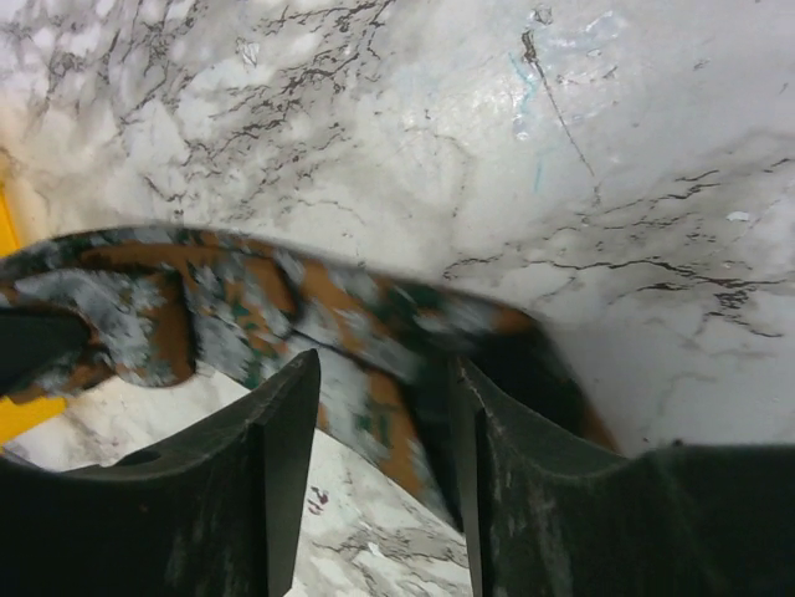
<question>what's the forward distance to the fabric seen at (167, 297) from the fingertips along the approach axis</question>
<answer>Approx. 0.057 metres.</answer>
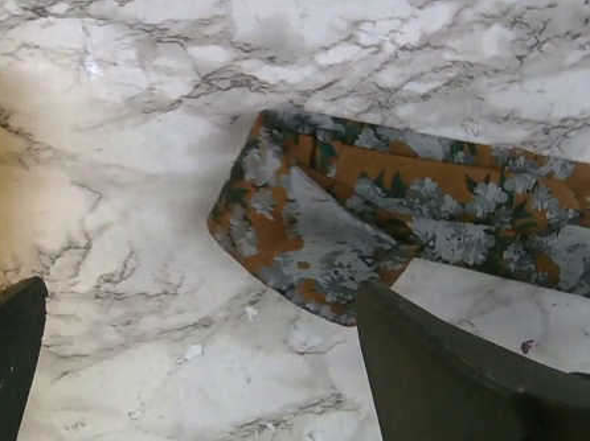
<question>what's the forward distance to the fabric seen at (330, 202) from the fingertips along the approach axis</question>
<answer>Approx. 0.068 metres.</answer>
